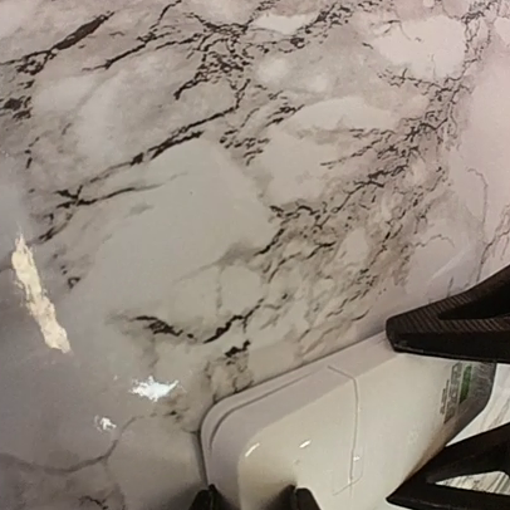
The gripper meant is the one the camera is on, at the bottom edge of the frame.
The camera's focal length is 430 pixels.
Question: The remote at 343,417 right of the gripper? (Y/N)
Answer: Y

